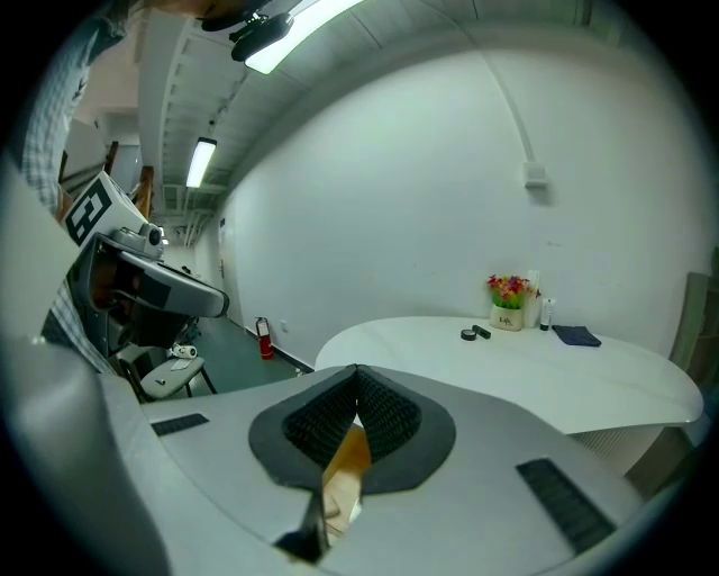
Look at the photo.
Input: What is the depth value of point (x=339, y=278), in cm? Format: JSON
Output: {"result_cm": 103.6}
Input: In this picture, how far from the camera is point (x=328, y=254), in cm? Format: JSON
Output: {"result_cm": 106.5}
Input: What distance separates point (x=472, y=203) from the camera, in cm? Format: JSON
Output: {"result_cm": 57.5}
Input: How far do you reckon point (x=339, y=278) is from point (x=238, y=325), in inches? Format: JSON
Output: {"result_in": 105.7}
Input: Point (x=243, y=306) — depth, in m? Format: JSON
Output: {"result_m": 2.265}
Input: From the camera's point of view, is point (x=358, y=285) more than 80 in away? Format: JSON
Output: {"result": false}
